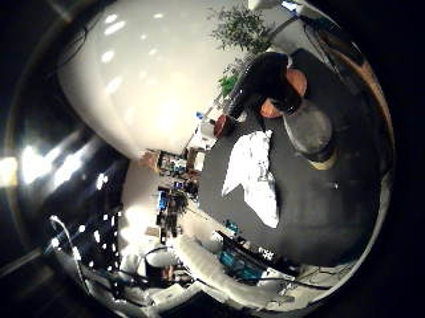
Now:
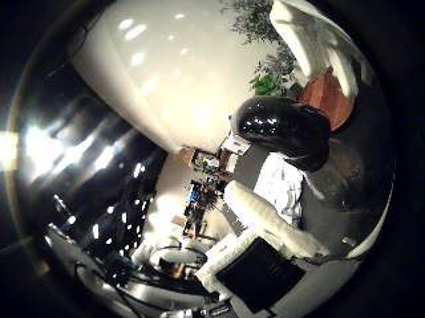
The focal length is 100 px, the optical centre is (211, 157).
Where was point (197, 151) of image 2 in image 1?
[162, 153]
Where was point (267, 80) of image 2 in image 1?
[233, 79]
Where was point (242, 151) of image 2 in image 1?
[210, 146]
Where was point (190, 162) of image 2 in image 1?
[156, 166]
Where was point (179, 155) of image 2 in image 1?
[144, 160]
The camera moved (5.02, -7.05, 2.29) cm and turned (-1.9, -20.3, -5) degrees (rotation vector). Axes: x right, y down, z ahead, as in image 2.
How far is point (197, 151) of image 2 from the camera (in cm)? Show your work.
Match in image 1: (162, 153)
Lens distortion: small
With the camera's turn undone = (162, 153) rotated by (1.9, 20.3, 5) degrees = (201, 148)
Parallax in x = 201 − 197 = 4 px, too small to triangulate
Depth by eye ≈ 260.7 cm
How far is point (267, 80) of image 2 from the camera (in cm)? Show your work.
Match in image 1: (233, 79)
Lens distortion: too large to triangulate
Depth by eye ≈ 32.2 cm
